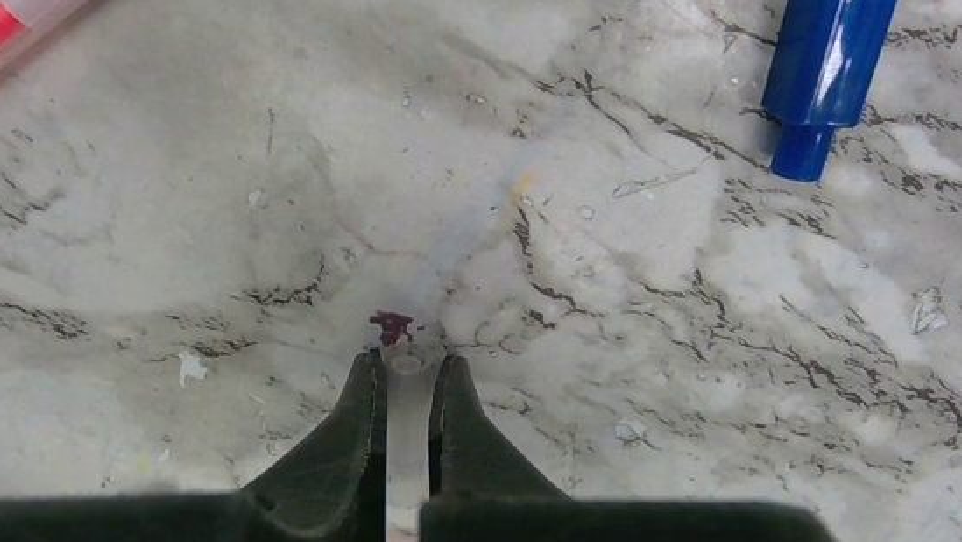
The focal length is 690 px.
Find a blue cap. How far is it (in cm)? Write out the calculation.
Position in the image: (836, 21)
Opposite edges: (771, 63), (868, 88)
Size in pixels = sqrt((868 - 771)**2 + (88 - 63)**2) = 100 px
Physical size ~ 1.6 cm
Distance = focal length * physical size / size in pixels = 690 * 1.6 / 100 = 11.0 cm
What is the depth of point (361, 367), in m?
0.140
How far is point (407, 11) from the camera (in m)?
0.117
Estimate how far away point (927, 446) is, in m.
0.166
